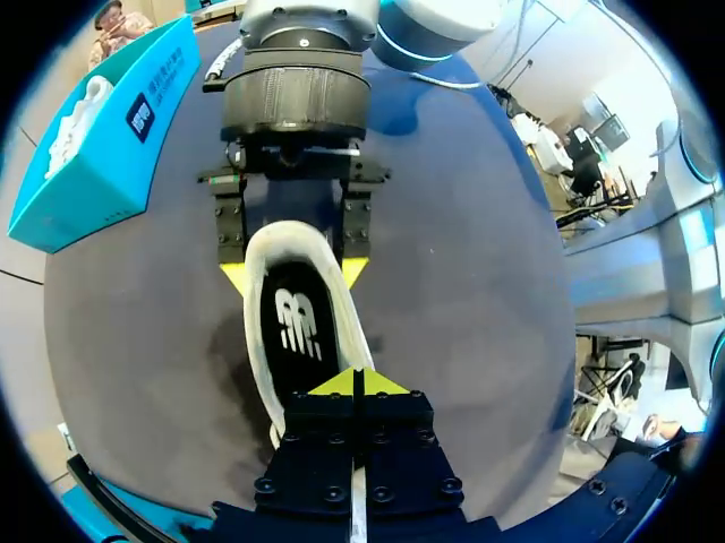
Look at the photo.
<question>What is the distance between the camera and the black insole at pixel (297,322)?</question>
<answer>17.9cm.</answer>
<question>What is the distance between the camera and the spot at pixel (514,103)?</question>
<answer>138.3cm.</answer>
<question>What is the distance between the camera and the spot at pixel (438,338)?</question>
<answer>24.4cm.</answer>
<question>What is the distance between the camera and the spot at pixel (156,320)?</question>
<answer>18.4cm.</answer>
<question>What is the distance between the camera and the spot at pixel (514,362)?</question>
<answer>26.2cm.</answer>
